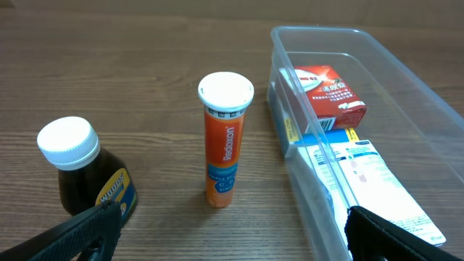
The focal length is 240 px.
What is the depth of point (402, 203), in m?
0.202
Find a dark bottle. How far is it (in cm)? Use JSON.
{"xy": [94, 177], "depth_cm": 15.9}
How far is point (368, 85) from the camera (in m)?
0.319
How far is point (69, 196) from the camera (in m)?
0.160
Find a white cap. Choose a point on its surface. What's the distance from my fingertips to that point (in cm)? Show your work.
Where the fingertips would meet: pixel (230, 214), depth ~ 9.5 cm
White cap: pixel (68, 143), depth ~ 13.7 cm
Ahead = object depth - fingertip depth = 13.7 - 9.5 = 4.2 cm
Right of the fingertips ~ -9.5 cm
Down from the fingertips ~ -2.6 cm
Straight-line distance = sqrt(ahead**2 + right**2 + down**2) = sqrt(4.2**2 + (-9.5)**2 + (-2.6)**2) = 10.7 cm
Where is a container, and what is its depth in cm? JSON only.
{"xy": [375, 73], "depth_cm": 30.4}
